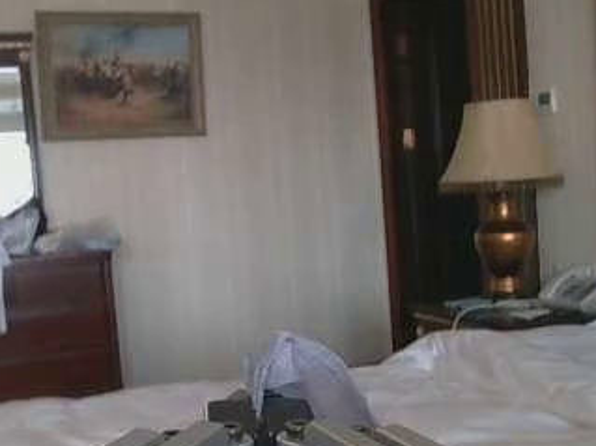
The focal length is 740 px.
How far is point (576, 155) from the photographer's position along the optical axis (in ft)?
9.223

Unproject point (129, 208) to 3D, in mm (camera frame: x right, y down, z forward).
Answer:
(-836, -75, 3590)

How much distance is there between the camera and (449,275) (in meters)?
4.052

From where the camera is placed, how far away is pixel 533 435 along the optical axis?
1.286 m

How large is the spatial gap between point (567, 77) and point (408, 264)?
150.7 centimetres

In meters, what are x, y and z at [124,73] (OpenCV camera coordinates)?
(-0.856, -0.736, 3.564)

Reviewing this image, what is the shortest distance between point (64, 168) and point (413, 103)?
187.3 cm

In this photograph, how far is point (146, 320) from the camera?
3624mm

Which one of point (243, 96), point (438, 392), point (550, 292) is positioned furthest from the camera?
point (243, 96)

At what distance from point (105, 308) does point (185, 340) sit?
725 mm

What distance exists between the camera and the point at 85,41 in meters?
3.485

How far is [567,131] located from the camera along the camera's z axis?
2841 millimetres

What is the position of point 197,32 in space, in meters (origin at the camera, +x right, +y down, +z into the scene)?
(-0.515, -0.963, 3.710)

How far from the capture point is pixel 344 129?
404.7cm

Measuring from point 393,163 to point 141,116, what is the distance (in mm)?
1365

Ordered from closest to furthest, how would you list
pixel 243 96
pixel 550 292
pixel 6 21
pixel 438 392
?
pixel 438 392
pixel 550 292
pixel 6 21
pixel 243 96

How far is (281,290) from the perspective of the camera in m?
3.912

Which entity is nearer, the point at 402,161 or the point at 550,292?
the point at 550,292

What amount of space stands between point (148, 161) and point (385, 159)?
1.286m

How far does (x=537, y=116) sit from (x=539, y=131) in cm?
6.0

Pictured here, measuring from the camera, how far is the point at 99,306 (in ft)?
10.019

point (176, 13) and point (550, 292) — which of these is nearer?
point (550, 292)
